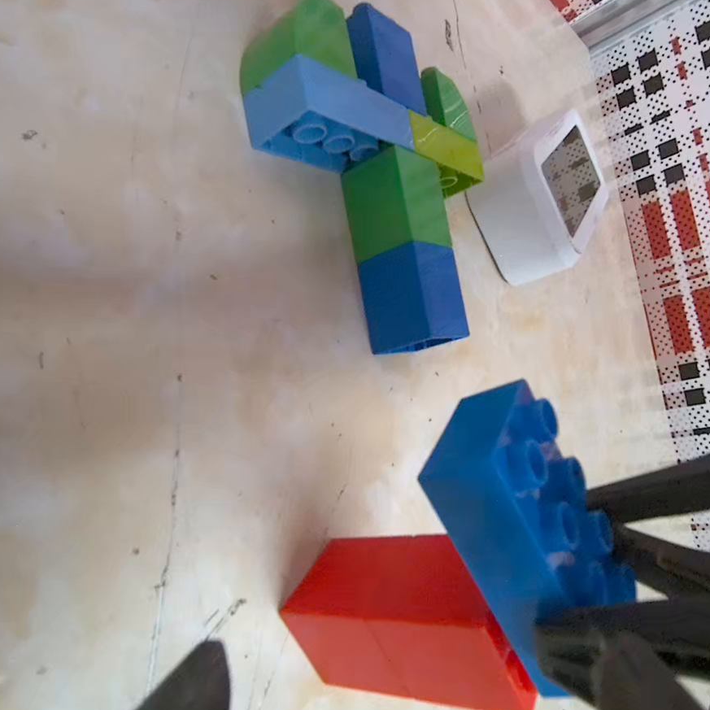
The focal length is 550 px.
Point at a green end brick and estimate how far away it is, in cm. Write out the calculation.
Position in the image: (393, 195)
Edge pixels: (345, 210), (441, 192)
Size in pixels = sqrt((441 - 345)^2 + (210 - 192)^2) = 98 px
Physical size: about 4.2 cm
Distance from the camera = focal length * physical size / size in pixels = 550 * 4.2 / 98 = 23.6 cm
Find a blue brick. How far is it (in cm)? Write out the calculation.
Position in the image: (409, 280)
Edge pixels: (401, 245), (422, 348)
Size in pixels = sqrt((422 - 401)^2 + (348 - 245)^2) = 105 px
Physical size: about 4.1 cm
Distance from the camera = focal length * physical size / size in pixels = 550 * 4.1 / 105 = 21.5 cm
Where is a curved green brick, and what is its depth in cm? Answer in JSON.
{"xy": [446, 107], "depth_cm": 27.1}
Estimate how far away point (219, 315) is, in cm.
18.0
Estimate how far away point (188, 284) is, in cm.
17.3
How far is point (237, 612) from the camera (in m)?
0.165
